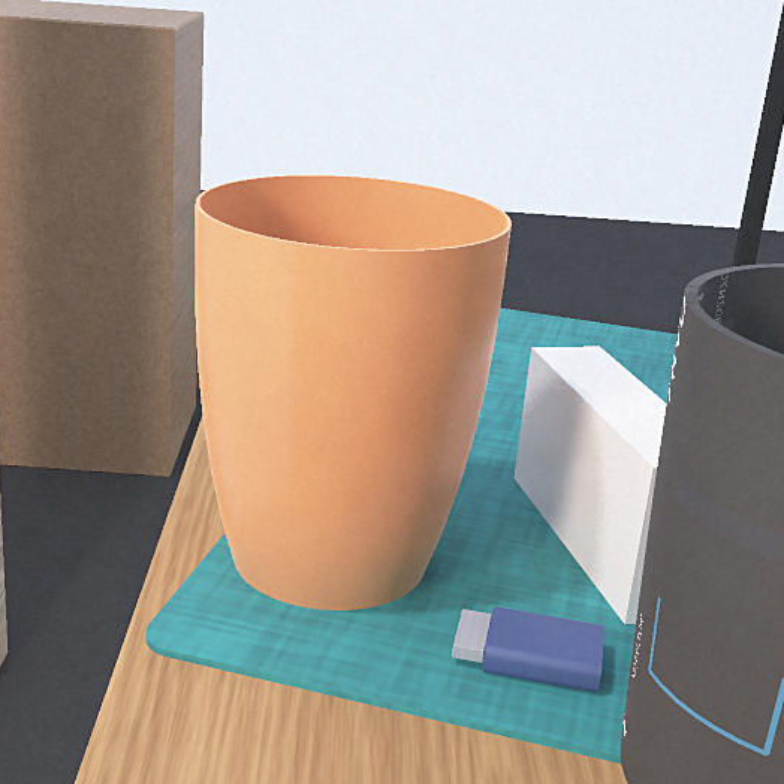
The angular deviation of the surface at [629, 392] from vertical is 90°.
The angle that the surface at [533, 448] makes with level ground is 90°.
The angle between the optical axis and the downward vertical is 68°.
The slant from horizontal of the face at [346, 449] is 84°.
